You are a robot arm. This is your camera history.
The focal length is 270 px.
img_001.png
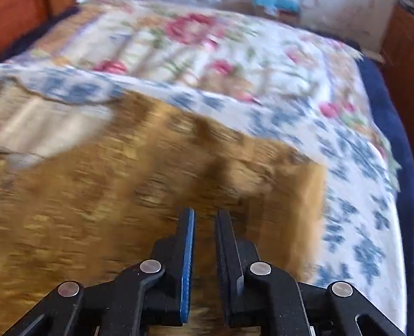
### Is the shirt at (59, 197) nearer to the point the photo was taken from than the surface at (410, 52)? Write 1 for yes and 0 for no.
1

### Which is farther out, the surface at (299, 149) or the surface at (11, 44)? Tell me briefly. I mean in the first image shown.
Looks like the surface at (11, 44).

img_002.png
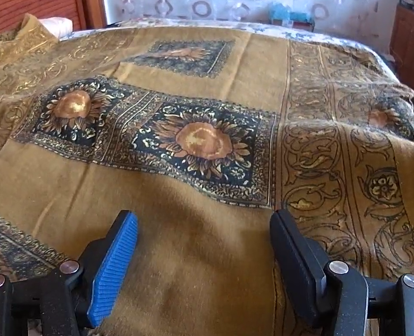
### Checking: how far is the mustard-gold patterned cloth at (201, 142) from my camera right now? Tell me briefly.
Estimated at 163 mm.

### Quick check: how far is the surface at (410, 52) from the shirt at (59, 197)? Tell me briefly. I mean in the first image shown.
roughly 1813 mm

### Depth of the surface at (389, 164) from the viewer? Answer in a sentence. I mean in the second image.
The depth is 117 mm.

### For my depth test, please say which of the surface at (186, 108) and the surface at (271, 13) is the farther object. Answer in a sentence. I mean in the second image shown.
I think the surface at (271, 13).

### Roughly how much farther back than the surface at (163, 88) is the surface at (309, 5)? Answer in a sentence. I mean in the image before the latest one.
Depth difference is 1188 mm.

